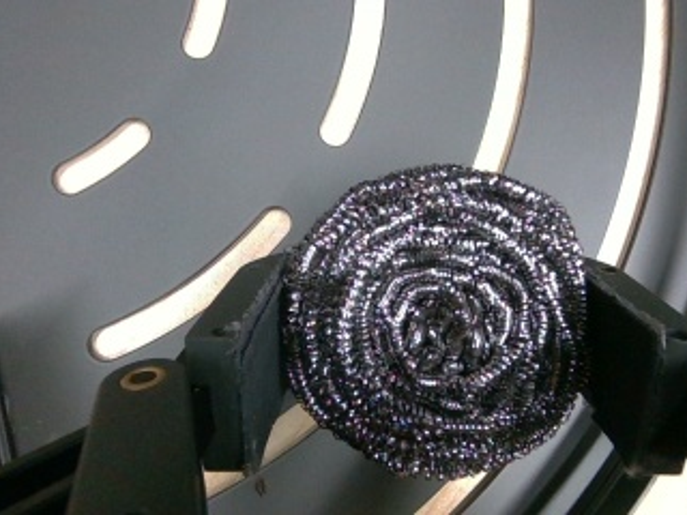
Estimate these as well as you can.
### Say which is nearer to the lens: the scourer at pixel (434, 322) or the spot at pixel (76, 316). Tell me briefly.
It looks like the scourer at pixel (434, 322) is nearer.

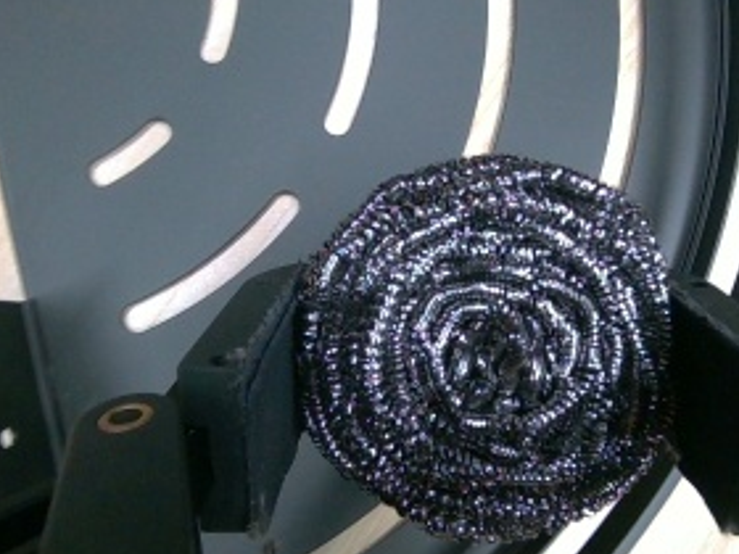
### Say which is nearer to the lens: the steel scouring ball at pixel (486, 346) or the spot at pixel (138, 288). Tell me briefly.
It looks like the steel scouring ball at pixel (486, 346) is nearer.

